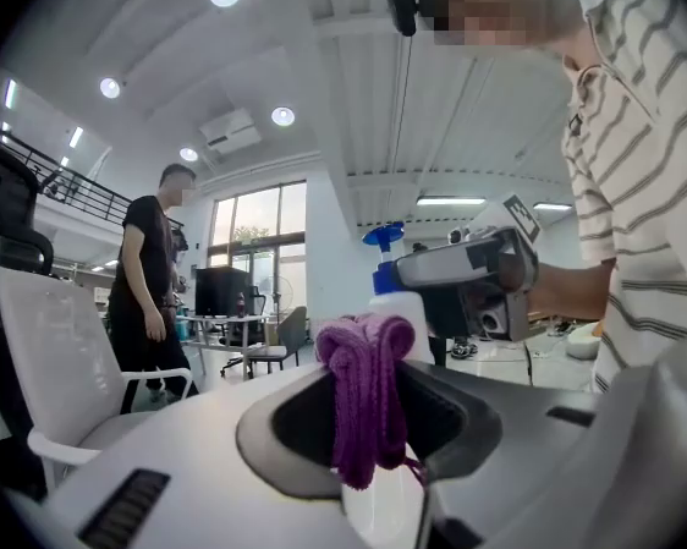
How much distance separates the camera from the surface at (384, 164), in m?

roughly 2.248 m

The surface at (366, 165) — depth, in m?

roughly 2.284 m

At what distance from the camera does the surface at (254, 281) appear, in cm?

roughly 480.7 cm

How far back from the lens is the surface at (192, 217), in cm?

roughly 492.4 cm

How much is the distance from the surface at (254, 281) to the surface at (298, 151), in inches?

roughly 145.0 in

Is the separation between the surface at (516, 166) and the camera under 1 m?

no

